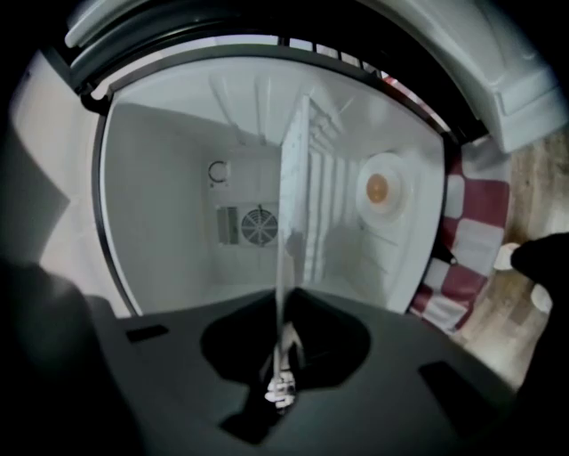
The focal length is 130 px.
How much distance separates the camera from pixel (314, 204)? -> 31.3 centimetres
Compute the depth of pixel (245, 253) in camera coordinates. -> 30.8 centimetres
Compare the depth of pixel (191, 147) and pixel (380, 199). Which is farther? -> pixel (380, 199)
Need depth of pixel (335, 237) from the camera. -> 34.3 centimetres
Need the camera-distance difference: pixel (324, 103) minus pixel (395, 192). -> -9.5 centimetres
